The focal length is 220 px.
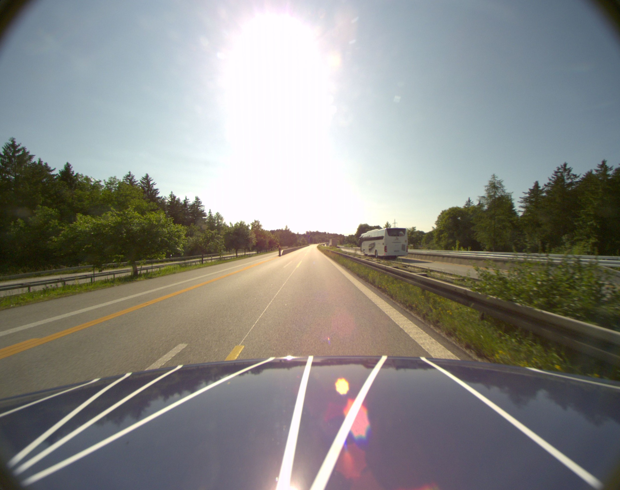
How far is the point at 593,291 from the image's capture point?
8.13 m

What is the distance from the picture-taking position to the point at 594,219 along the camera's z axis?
34424 millimetres

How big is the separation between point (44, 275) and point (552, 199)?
9319 cm

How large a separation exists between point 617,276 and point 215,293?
50.3ft

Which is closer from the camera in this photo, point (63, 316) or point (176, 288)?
point (63, 316)

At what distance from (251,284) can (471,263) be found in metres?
15.7

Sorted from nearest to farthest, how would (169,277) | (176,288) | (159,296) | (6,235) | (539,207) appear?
(159,296) < (176,288) < (169,277) < (6,235) < (539,207)

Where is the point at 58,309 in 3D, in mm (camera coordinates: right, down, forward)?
(-7262, 1773, 6268)

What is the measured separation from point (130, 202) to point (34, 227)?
44.2 feet

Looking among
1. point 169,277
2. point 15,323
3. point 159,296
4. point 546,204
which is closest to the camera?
point 15,323

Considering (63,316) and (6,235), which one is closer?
(63,316)

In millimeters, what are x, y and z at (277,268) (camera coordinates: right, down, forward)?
(-2459, 1512, 15708)

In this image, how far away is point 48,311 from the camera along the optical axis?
6.03 meters

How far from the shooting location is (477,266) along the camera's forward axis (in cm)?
1542

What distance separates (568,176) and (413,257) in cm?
6294

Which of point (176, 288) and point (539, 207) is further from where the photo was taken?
point (539, 207)

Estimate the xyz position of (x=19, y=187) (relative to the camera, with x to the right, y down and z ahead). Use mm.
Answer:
(-42141, -8697, 31481)

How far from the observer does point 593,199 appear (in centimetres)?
3381

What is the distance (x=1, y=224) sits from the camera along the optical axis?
2841 cm

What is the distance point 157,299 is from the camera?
7.09m

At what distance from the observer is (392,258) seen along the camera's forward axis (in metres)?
21.7

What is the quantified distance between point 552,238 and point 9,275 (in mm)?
95712

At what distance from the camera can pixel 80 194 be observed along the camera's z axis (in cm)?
3779
